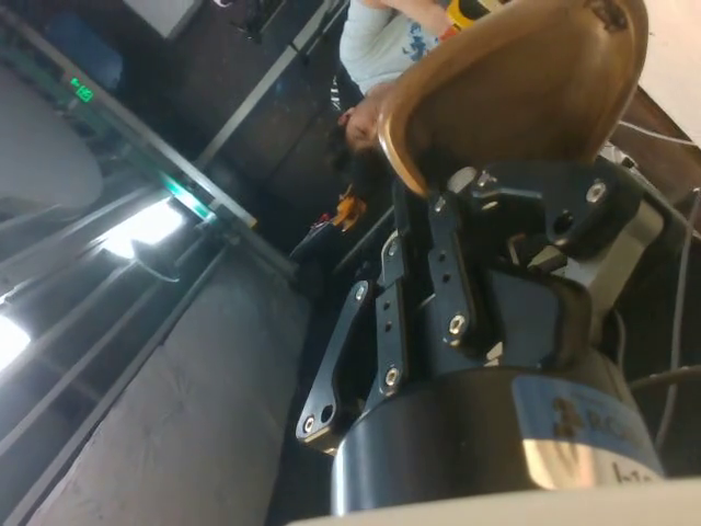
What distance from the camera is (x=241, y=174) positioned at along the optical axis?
15.975 ft

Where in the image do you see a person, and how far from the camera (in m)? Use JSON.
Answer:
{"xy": [377, 44], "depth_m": 1.928}

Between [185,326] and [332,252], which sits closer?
[185,326]

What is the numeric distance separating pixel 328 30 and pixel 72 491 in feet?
10.465

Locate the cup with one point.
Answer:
(515,78)

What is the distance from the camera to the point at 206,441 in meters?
2.801

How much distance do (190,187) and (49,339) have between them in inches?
84.18

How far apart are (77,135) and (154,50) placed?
0.780 metres

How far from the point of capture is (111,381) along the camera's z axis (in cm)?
272.0

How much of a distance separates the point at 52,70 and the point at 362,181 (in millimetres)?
3314

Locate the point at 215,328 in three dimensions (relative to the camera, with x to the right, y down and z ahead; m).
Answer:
(-0.751, 0.292, 3.637)

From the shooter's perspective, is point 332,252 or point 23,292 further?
point 332,252

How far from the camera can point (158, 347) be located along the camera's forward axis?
3.072 meters

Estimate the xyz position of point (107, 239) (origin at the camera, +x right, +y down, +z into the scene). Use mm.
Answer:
(-1263, -182, 3454)

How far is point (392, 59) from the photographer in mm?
1949

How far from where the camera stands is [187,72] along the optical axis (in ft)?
14.923

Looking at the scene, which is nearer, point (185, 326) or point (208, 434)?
point (208, 434)

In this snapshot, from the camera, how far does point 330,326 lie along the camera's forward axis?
4418mm

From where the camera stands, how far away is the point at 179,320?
3.400 metres
